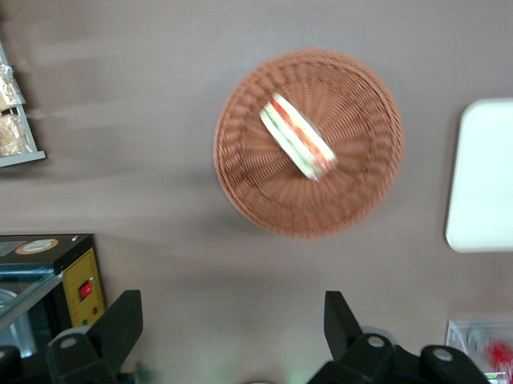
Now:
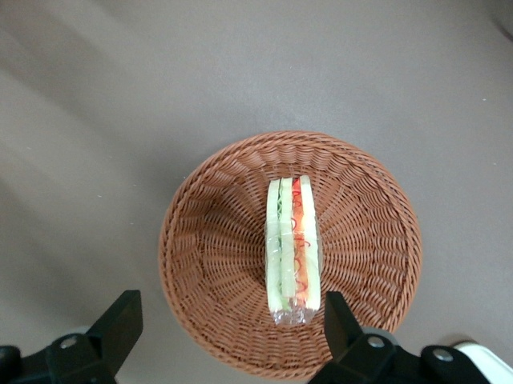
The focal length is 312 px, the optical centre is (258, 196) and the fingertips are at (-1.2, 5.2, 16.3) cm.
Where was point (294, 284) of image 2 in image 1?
[311, 153]
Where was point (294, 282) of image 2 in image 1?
[310, 152]
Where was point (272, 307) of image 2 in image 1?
[307, 172]
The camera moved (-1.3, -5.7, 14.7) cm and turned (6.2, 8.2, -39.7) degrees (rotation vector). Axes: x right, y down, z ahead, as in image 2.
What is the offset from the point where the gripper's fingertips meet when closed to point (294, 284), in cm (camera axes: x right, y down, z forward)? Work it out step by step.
Same point in image 1: (311, 153)
Lens distortion: small
With the camera's turn undone = (311, 153) rotated by (-6.2, -8.2, 39.7) degrees = (273, 213)
Disparity in y = 213 - 284 = -71 px
Pixels from centre = 213 - 196 = 17 px
Depth = (focal length * move down - pixels from centre * move ahead) / disparity = (312 * (-5.7) - 17 * 14.7) / (-71) = (-1778.4 - 249.9) / (-71) = -2028.3 / (-71) = 28.6 cm
Right of the camera = (x - centre x) * depth / focal length = (294 - 258) * 28.6 / 312 = 3.3 cm
Down from the camera = (y - centre y) * depth / focal length = (284 - 196) * 28.6 / 312 = 8.1 cm
From the fingertips = (right, down, depth) - fingertips = (3.3, 8.1, 28.6) - (-1.2, 5.2, 16.3) = (4.5, 2.9, 12.3) cm
Between the fingers? no
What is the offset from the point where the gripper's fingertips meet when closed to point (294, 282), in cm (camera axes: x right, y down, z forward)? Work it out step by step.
Same point in image 1: (310, 152)
Lens distortion: small
With the camera's turn undone = (310, 152) rotated by (-6.2, -8.2, 39.7) degrees = (273, 212)
Disparity in y = 212 - 282 = -70 px
Pixels from centre = 212 - 196 = 16 px
Depth = (focal length * move down - pixels from centre * move ahead) / disparity = (312 * (-5.7) - 16 * 14.7) / (-70) = (-1778.4 - 235.2) / (-70) = -2013.6 / (-70) = 28.8 cm
Right of the camera = (x - centre x) * depth / focal length = (294 - 258) * 28.8 / 312 = 3.3 cm
Down from the camera = (y - centre y) * depth / focal length = (282 - 196) * 28.8 / 312 = 7.9 cm
From the fingertips = (right, down, depth) - fingertips = (3.3, 7.9, 28.8) - (-1.2, 5.2, 16.3) = (4.5, 2.7, 12.5) cm
Between the fingers? no
